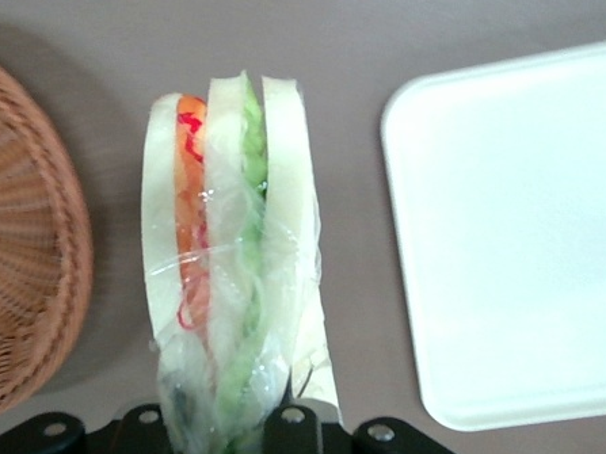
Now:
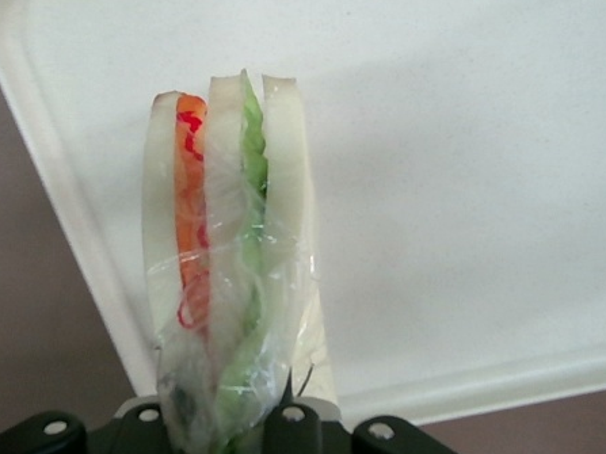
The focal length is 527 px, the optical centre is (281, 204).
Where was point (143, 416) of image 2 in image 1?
on the gripper
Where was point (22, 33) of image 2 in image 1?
[396, 114]
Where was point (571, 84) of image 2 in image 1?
out of view
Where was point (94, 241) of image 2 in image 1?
[408, 259]
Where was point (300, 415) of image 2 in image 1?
on the gripper
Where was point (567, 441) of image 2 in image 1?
out of view
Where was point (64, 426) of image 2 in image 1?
on the gripper
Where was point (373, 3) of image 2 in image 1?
out of view
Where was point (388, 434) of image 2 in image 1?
on the gripper
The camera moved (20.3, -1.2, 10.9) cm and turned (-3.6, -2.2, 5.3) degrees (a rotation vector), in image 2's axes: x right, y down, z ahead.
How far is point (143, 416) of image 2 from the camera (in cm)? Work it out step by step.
In image 1: it moves with the camera, so can't triangulate
Depth by eye: about 11.7 cm
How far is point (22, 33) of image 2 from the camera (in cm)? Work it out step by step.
In image 1: (396, 114)
Lens distortion: small
Without the rotation = (396, 114) rotated by (3.6, 2.2, -5.3) degrees = (408, 67)
Shift in x = 408 - 22 = 386 px
Pixels from centre = 408 - 281 = 127 px
Depth = (focal length * move right - pixels from centre * move ahead) / shift = (527 * 20.3 - 127 * 10.9) / 386 = (10698.1 - 1384.3) / 386 = 9313.8 / 386 = 24.1 cm
